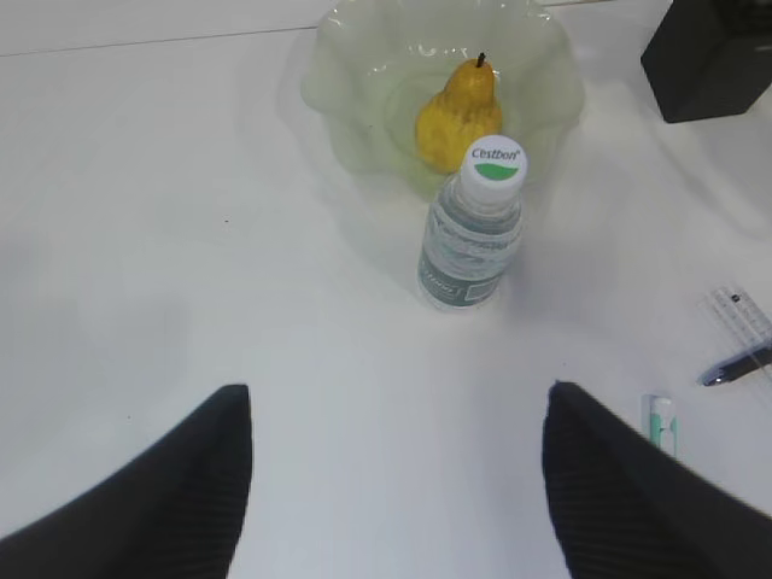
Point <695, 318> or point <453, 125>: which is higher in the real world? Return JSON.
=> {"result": "point <453, 125>"}
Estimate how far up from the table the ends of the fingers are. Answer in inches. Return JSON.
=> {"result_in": 12.3}
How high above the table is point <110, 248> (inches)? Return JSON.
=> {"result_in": 0.0}
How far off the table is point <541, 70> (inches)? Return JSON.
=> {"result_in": 1.2}
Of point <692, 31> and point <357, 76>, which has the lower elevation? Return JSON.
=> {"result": "point <357, 76>"}
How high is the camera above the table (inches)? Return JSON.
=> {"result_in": 17.1}
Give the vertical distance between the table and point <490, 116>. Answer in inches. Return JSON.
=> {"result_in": 2.4}
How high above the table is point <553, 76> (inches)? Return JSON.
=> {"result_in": 1.5}
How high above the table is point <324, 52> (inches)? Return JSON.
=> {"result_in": 1.8}
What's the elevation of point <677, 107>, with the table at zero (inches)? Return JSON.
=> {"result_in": 0.8}
